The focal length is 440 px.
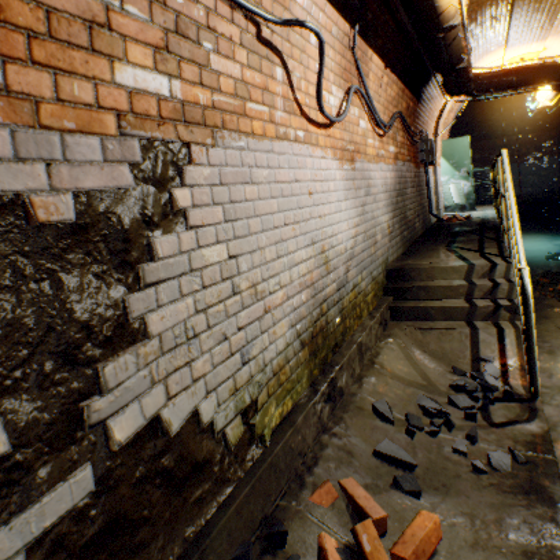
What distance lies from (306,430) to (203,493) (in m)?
0.90

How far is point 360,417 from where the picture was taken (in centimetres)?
315

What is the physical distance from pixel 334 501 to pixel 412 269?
3360 mm

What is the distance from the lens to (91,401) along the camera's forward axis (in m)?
1.43

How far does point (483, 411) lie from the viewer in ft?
11.6

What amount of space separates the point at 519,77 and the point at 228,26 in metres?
8.17

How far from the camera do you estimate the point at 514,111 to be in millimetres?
16651

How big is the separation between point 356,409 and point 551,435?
152 cm

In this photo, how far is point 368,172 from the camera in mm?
4818

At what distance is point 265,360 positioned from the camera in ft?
8.30

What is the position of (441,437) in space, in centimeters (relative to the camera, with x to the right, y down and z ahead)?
(114, 108, 321)

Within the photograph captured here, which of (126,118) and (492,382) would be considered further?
(492,382)

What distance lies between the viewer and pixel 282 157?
2766 millimetres

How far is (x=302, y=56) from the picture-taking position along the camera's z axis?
299 centimetres

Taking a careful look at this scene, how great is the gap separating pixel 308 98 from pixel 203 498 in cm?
261

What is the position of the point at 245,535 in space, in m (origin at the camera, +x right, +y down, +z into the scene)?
(-0.15, 1.11, 2.09)

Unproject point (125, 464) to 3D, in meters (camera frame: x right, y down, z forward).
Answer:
(-0.52, 0.62, 1.59)

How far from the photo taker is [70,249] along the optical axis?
1.37m

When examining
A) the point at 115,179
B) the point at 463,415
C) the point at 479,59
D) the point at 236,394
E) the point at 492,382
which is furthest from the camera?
the point at 479,59

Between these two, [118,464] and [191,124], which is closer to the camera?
[118,464]

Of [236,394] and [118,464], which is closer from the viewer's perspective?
[118,464]

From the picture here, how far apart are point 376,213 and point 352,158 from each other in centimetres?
108

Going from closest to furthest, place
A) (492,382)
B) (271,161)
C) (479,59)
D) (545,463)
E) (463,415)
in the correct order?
1. (271,161)
2. (545,463)
3. (463,415)
4. (492,382)
5. (479,59)
